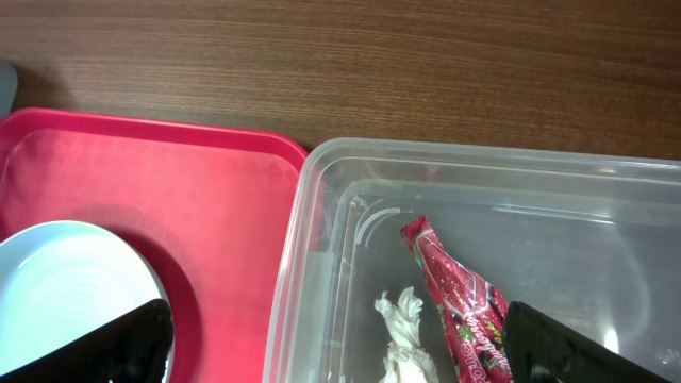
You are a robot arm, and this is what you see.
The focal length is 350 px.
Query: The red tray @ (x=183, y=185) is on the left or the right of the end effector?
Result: left
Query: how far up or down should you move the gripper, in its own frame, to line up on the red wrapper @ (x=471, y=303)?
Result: down 8.1 centimetres
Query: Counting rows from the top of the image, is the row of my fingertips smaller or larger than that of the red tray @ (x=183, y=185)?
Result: larger
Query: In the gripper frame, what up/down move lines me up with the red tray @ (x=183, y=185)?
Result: down 3.8 centimetres
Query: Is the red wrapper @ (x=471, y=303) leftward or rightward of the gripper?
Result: right
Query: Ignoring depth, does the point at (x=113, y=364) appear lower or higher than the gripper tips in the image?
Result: lower
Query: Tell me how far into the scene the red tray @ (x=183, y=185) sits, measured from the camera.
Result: ~27.2 centimetres
